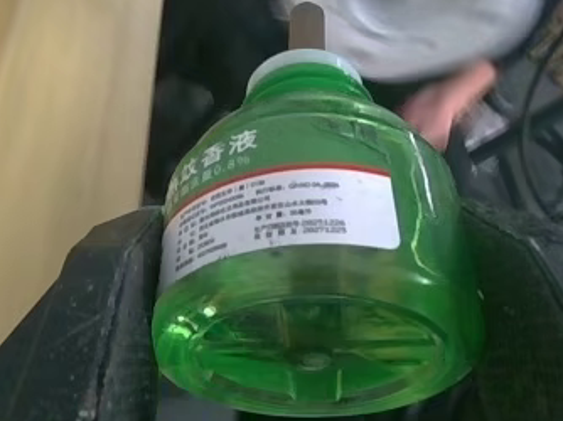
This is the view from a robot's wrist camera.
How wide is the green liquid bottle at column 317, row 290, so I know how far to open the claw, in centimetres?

It measures about 3.6 cm.

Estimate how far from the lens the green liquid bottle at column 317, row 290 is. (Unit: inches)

Around 2.8 in.

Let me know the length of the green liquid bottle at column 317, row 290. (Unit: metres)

I'd say 0.056 m.

